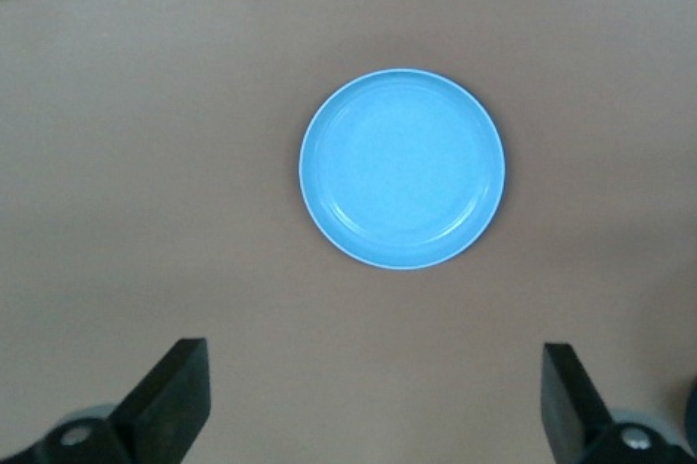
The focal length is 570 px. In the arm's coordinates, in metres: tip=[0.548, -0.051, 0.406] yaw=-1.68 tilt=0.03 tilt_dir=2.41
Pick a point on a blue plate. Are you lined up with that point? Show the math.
Blue plate: pixel (403, 169)
Going straight down, the gripper lands at: (411, 153)
Gap right in the picture ≈ -0.008 m
Gap up in the picture ≈ -0.016 m
Picture right, in the arm's axes = (cos(yaw), sin(yaw)) = (cos(-1.68), sin(-1.68)) = (-0.109, -0.994)
Picture up, in the arm's axes = (-sin(yaw), cos(yaw)) = (0.994, -0.109)
Move = gap right × picture right + gap up × picture up = -0.008 × (-0.109, -0.994) + (-0.016) × (0.994, -0.109) = (-0.015, 0.010) m
Target = tip + move = (0.548, -0.051) + (-0.015, 0.010) = (0.533, -0.041) m
Length of the move = √((-0.015)² + 0.010²) = 0.018 m
Lined up (within 0.02 m)? 0.018 < 0.02, so yes
